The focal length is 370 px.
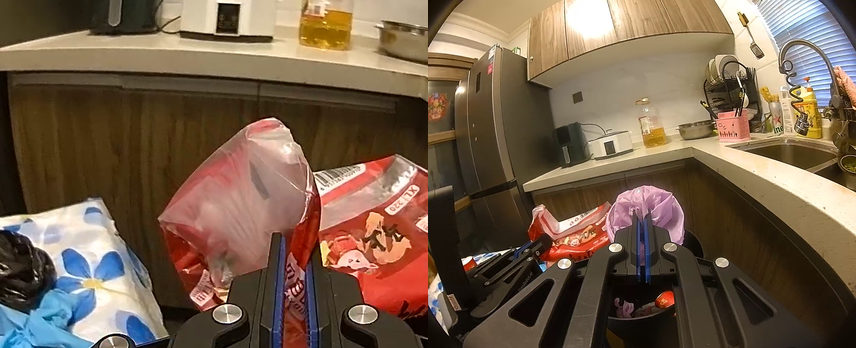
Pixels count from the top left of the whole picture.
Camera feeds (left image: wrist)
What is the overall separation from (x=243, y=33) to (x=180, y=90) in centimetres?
27.8

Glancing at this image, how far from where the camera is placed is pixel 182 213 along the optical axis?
0.138 meters

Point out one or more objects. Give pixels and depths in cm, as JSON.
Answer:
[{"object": "flowered cloth", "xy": [90, 270], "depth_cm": 35.1}, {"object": "L-shaped counter", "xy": [203, 55], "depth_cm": 67.9}, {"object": "blue glove", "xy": [17, 343], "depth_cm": 23.3}, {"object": "large red printed bag", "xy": [395, 247], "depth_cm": 14.5}, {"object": "black bag", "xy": [6, 265], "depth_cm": 27.8}]

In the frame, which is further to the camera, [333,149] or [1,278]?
[333,149]

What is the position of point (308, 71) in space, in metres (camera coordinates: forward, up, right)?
(0.665, 0.196, 0.176)

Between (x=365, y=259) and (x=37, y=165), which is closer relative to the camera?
(x=365, y=259)

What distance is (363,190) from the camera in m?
0.175

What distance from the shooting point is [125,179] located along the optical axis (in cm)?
83.1

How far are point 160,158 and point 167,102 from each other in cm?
12.5

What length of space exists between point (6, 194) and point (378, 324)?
990 mm

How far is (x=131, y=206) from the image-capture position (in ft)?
2.822

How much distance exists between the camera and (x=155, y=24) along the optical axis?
3.454 feet

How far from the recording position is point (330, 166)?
761mm

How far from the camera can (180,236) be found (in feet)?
0.456

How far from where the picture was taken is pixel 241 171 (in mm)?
131

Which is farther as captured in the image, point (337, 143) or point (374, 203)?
point (337, 143)

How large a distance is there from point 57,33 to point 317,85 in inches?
31.62

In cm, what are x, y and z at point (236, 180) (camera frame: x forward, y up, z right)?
(13.1, -0.2, 0.8)
